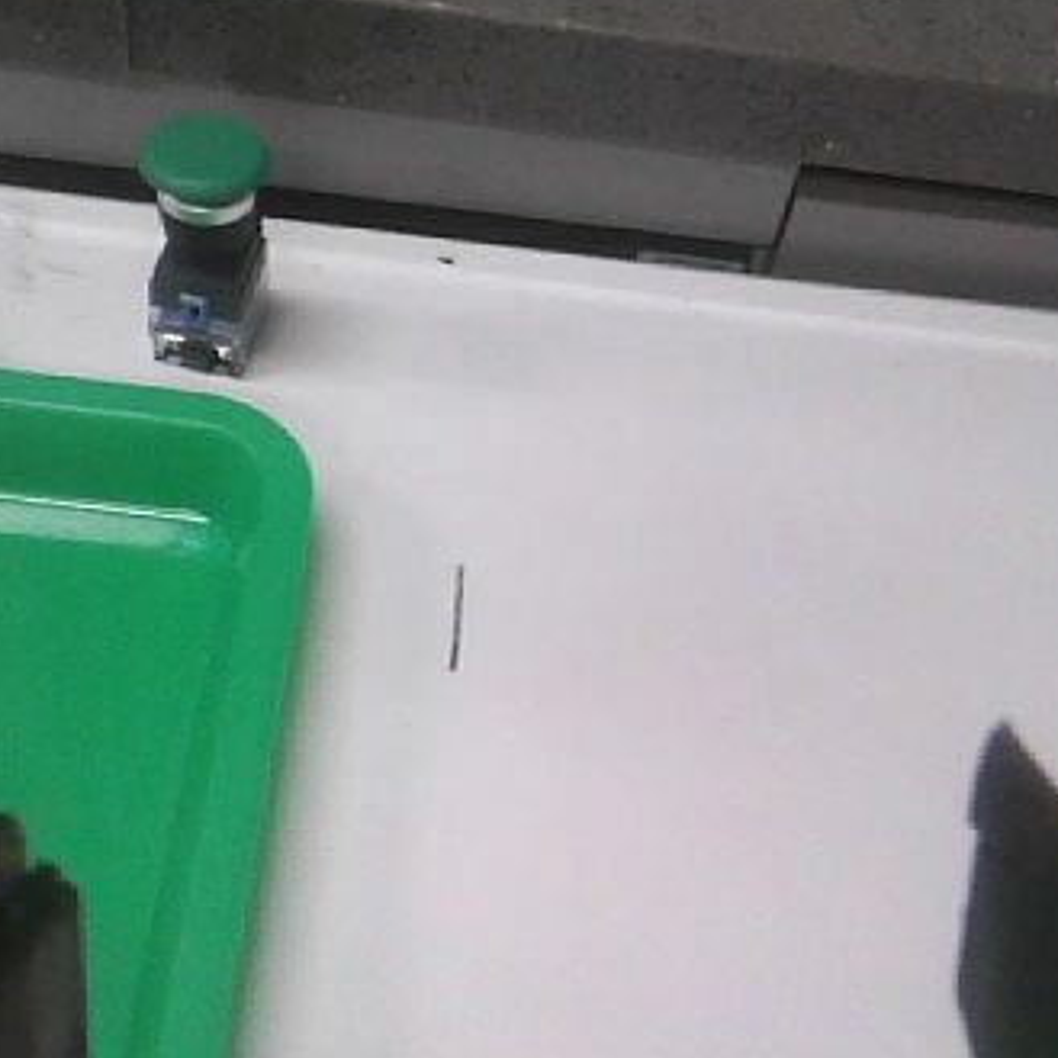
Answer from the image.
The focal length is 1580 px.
Give three numbers, x, y, z, in centimetres: the position of the green button relative to the camera, with axes x right, y down, z forward.
(-8.0, -9.5, 46.5)
